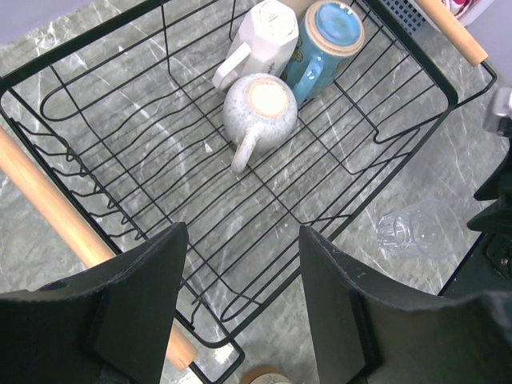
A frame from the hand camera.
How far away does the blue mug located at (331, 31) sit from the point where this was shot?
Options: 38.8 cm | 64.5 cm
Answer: 38.8 cm
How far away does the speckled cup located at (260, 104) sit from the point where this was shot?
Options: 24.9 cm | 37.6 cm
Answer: 37.6 cm
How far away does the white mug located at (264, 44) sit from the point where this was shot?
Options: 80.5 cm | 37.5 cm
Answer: 37.5 cm
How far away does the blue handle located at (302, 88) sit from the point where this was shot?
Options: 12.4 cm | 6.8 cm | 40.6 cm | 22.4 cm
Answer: 40.6 cm
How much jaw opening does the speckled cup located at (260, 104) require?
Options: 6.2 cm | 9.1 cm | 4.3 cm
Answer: 9.1 cm
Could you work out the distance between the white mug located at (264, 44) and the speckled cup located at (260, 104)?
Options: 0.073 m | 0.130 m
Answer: 0.073 m
